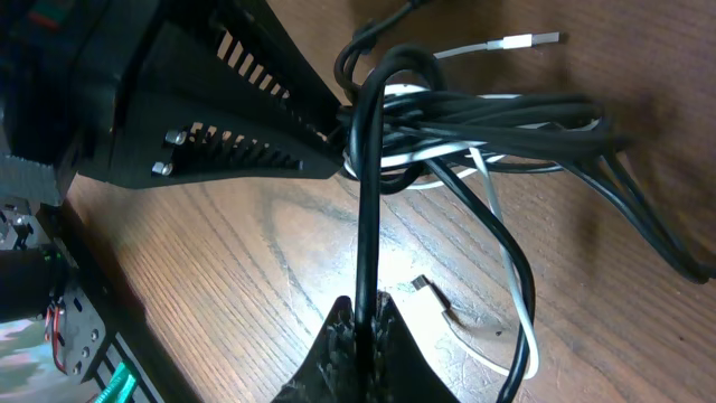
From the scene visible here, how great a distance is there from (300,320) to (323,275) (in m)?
0.036

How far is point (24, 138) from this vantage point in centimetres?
7.6

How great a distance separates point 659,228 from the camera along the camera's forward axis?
0.154 metres

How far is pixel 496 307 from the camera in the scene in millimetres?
192

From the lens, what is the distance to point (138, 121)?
92 millimetres

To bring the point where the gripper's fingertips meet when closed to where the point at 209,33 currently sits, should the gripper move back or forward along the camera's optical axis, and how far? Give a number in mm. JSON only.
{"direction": "forward", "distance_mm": 21}

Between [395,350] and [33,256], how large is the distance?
1.303ft

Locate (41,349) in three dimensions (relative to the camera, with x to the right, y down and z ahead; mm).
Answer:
(-278, 133, 320)

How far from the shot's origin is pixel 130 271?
1.097ft

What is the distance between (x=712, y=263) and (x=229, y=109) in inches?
7.98

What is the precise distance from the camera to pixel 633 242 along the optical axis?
167 mm

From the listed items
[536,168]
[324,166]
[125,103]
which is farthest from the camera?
[536,168]

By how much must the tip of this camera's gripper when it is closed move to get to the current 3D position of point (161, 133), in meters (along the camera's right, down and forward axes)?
(-0.052, -0.053, 0.003)

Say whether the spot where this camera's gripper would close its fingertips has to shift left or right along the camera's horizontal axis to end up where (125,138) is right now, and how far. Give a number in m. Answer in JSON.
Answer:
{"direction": "left", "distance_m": 0.060}

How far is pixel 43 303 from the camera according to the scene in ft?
1.053

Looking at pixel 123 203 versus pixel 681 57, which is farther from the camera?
pixel 123 203

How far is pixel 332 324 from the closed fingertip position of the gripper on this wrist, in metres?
0.019

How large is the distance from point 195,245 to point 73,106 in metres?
0.234

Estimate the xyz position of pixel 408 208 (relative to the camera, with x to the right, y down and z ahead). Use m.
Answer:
(0.032, 0.005, 0.217)

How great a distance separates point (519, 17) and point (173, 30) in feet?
0.587

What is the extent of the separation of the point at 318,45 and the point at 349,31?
2.5cm

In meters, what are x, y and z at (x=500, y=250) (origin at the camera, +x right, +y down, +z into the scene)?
(0.078, 0.027, 0.193)

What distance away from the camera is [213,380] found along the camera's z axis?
0.280 meters

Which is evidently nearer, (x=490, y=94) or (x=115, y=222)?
(x=490, y=94)

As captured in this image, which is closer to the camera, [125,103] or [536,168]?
[125,103]

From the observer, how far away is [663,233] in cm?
15.4

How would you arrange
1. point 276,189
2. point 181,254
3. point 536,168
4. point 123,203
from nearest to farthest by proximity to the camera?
1. point 536,168
2. point 276,189
3. point 181,254
4. point 123,203
